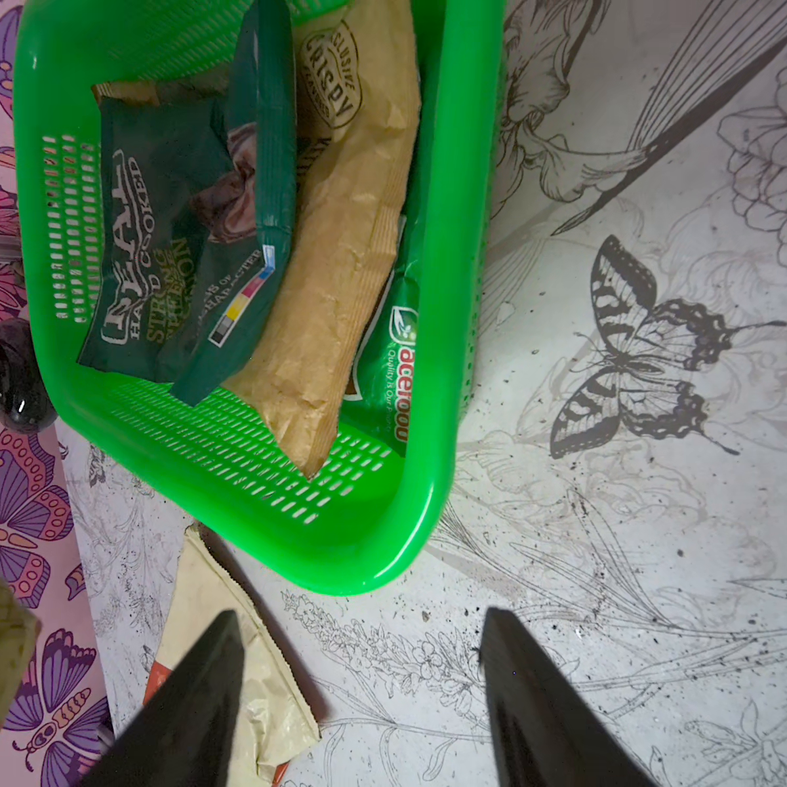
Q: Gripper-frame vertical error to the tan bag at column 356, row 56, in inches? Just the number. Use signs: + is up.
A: 4.8
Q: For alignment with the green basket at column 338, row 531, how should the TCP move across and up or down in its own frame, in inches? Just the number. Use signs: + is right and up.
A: -0.5, -1.7
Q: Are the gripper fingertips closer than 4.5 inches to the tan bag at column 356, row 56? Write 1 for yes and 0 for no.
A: 0
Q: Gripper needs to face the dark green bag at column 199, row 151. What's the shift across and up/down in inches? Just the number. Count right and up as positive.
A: -4.0, 3.4
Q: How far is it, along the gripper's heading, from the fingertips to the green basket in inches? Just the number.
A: 2.9
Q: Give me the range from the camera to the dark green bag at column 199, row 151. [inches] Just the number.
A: 10.3
